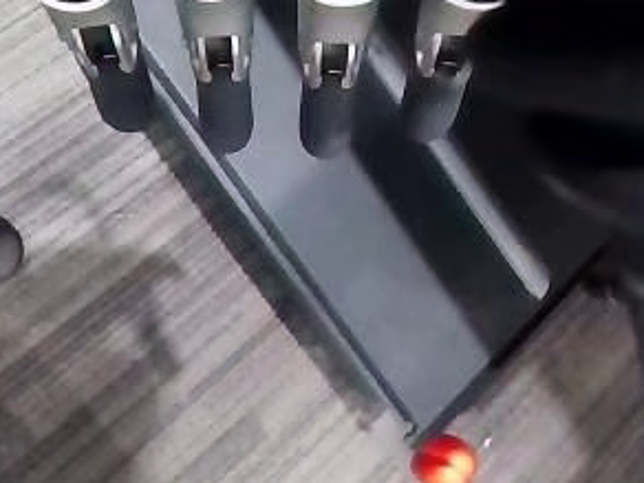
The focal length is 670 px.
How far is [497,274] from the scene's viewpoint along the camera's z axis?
1.907ft

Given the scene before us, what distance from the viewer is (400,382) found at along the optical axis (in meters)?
0.537

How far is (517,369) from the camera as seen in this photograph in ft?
2.435

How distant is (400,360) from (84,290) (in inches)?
10.78

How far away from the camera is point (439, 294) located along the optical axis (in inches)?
22.19

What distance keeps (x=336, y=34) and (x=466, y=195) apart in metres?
0.458

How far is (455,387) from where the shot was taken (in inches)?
21.77

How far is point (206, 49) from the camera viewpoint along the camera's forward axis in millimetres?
152

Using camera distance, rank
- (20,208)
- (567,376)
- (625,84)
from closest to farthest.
(625,84)
(20,208)
(567,376)

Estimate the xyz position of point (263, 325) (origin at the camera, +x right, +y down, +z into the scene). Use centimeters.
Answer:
(-5.4, 7.9, 63.0)

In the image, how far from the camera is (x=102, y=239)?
577 millimetres

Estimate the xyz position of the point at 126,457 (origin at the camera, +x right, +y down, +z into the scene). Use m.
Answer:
(-0.171, 0.190, 0.575)

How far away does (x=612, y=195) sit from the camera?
80 millimetres

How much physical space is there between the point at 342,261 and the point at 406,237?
0.195 feet

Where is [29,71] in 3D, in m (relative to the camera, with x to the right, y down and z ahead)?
(-0.238, -0.138, 0.559)

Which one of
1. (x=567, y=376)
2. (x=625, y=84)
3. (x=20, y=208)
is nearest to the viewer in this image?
(x=625, y=84)

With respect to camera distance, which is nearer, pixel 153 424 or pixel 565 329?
pixel 153 424

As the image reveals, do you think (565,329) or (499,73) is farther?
(565,329)

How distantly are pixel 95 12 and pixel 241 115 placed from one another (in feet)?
0.169

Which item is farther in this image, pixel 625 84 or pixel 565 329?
pixel 565 329

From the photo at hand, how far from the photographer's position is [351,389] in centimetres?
66.1

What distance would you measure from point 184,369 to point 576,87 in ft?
1.844
